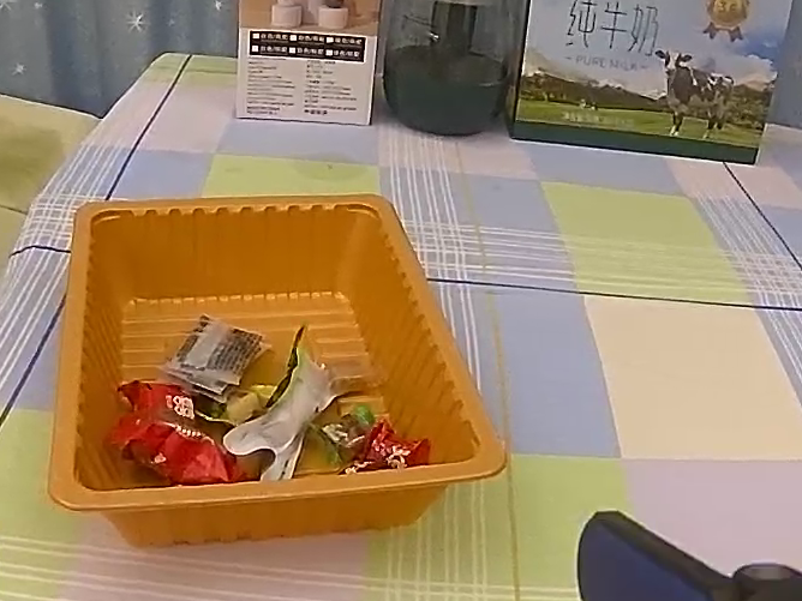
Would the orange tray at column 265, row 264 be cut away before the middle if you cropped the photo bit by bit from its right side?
no
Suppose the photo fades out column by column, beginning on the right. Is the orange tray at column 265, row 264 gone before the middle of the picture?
no
